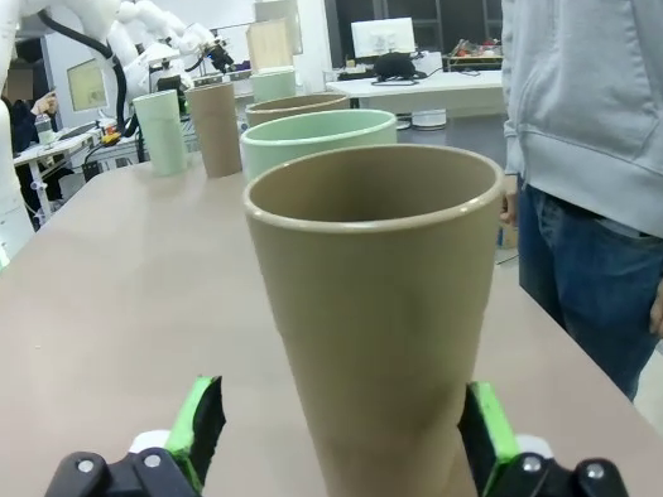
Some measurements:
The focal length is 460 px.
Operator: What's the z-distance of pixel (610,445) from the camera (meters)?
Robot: ~0.208 meters
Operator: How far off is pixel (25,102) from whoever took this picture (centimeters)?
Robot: ~242.4 centimeters
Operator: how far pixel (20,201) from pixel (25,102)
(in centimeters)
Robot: ~228.9 centimeters
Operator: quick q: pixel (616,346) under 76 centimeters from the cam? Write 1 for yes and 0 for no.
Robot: 1
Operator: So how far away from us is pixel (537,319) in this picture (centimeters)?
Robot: ~32.8 centimeters
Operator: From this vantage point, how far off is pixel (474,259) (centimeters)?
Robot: ~13.2 centimeters
